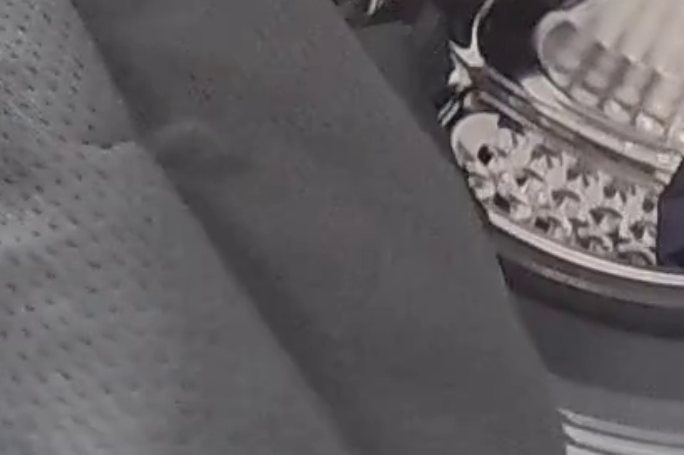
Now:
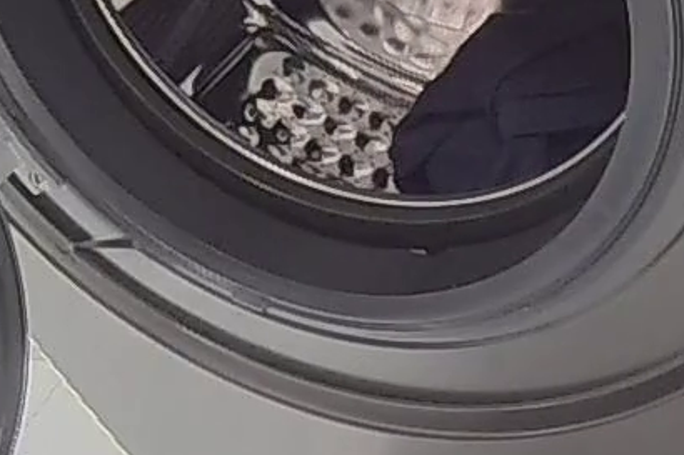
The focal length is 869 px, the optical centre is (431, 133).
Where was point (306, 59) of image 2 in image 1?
[523, 122]
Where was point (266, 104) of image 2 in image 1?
[483, 172]
